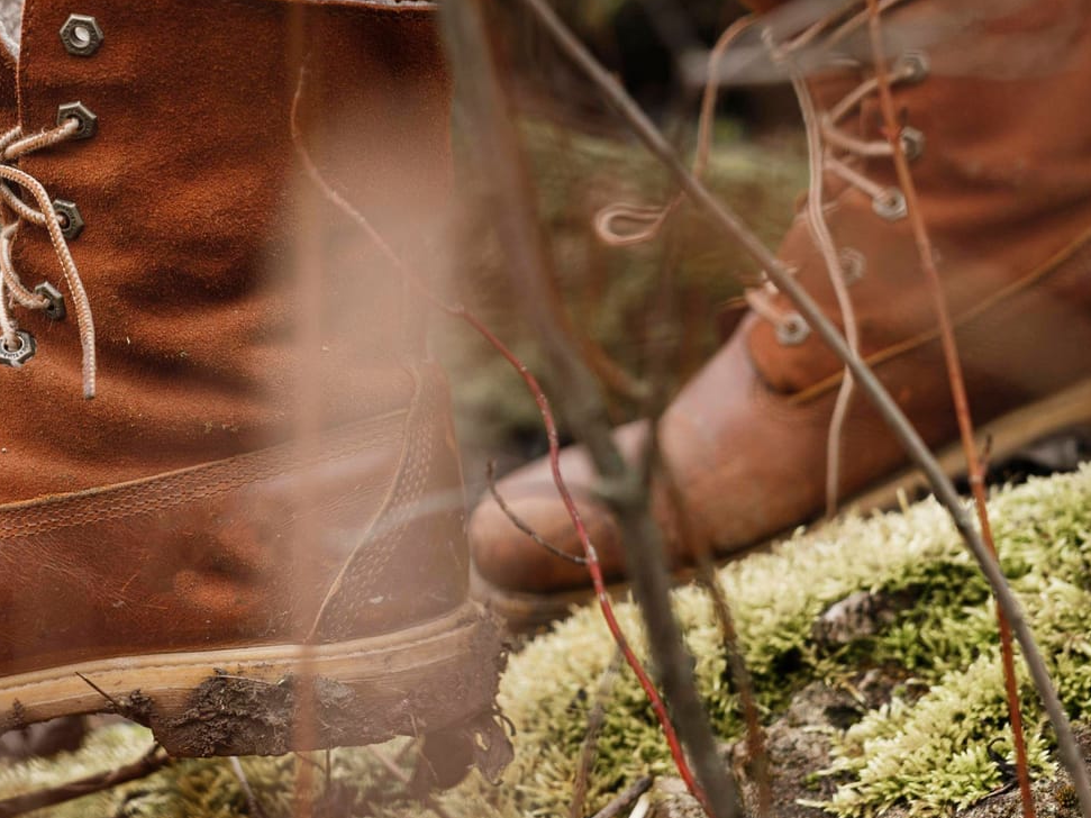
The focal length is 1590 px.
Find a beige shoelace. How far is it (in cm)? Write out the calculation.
Pixel: (821, 170)
Edge pixels: (817, 23), (826, 510)
Size in pixels = √((826 - 817)² + (510 - 23)²) = 487 px
Physical size ≈ 17.8 cm
Distance = focal length · physical size / size in pixels = 1590 · 17.8 / 487 = 58.1 cm
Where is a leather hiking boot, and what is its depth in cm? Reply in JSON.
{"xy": [66, 489], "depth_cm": 45.9}
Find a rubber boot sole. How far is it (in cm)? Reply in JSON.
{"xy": [123, 685], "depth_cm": 45.9}
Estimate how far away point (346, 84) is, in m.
0.434
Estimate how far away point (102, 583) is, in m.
0.460
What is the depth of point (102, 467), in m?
0.459
